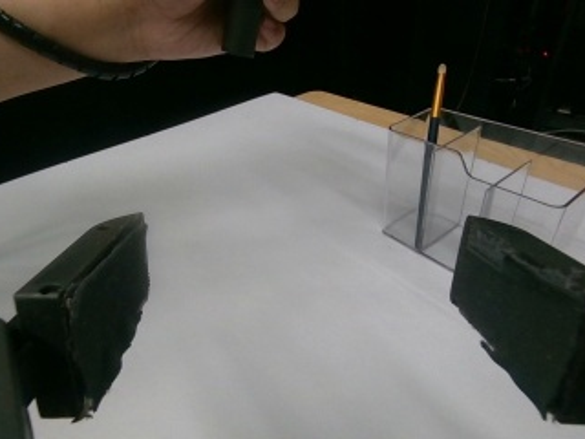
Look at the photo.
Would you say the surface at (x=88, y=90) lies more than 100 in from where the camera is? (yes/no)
no

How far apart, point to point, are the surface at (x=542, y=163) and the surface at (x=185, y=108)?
47.5 in

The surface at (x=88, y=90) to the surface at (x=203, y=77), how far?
14.4 in

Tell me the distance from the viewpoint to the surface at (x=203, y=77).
51.4 in

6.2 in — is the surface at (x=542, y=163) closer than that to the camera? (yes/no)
no

